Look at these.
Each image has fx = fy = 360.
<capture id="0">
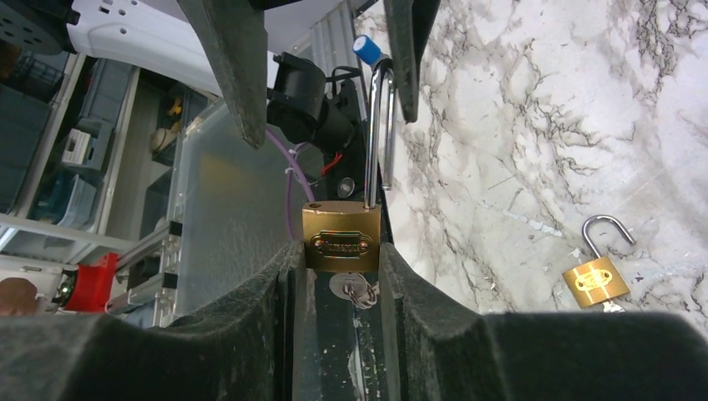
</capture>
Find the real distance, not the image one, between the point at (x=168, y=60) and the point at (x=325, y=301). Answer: About 0.327m, straight-line.
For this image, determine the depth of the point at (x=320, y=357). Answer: It's roughly 0.443m from the lens.
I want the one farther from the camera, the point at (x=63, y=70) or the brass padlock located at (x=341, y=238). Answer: The point at (x=63, y=70) sits farther back.
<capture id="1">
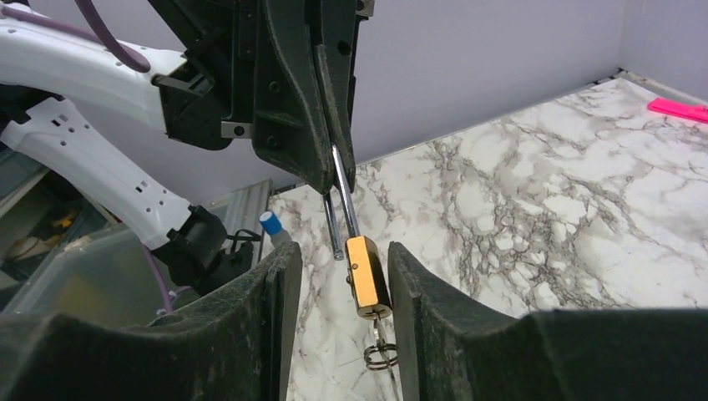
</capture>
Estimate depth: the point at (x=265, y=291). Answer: 0.093m, roughly.
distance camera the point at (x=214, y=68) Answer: Roughly 0.279m from the viewpoint.
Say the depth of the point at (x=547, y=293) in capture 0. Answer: 0.314m.
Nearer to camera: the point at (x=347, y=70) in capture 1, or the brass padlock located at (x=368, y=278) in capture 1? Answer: The brass padlock located at (x=368, y=278) in capture 1 is closer.
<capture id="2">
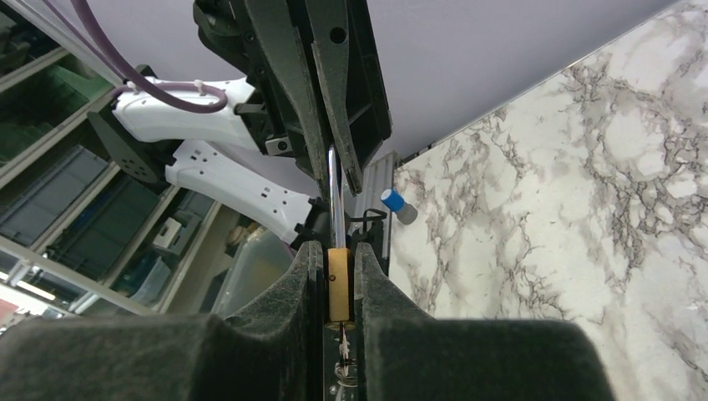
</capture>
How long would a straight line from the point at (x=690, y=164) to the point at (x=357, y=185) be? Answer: Close to 0.382m.
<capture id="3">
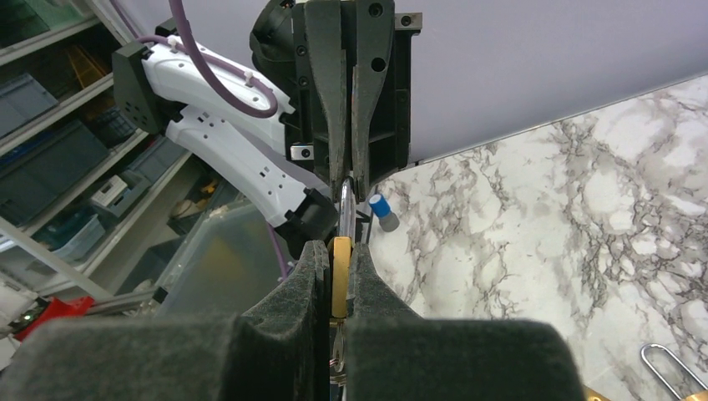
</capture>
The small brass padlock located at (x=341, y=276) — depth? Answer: 0.103m.
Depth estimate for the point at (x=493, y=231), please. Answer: Its depth is about 0.511m.
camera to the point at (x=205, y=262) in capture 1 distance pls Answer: Around 0.476m.
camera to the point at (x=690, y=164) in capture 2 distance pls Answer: That's 0.349m.
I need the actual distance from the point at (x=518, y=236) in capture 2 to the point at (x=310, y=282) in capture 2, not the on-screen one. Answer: I get 0.398m.
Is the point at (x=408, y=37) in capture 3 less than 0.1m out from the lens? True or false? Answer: false
